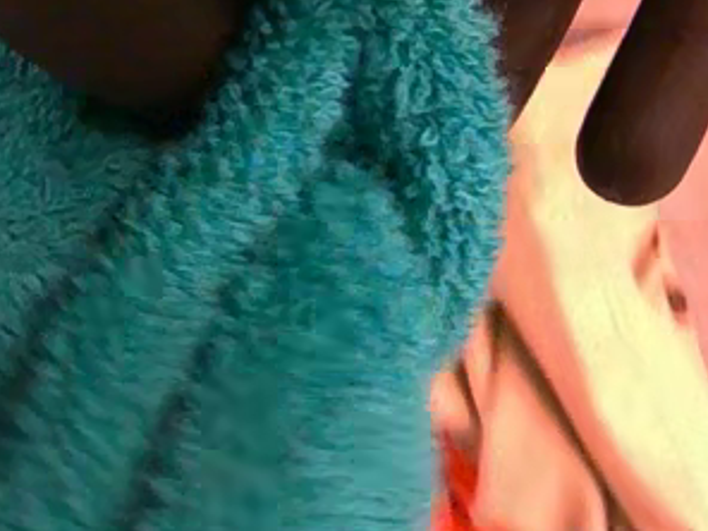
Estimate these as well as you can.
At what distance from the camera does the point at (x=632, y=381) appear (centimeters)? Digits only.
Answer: 31.9
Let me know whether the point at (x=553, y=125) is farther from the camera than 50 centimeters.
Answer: no
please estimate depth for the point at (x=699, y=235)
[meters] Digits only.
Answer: 0.741
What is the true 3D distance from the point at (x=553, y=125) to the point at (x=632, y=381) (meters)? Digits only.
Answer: 0.089
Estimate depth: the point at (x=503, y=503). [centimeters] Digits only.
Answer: 33.0
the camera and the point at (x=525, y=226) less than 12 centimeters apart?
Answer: no
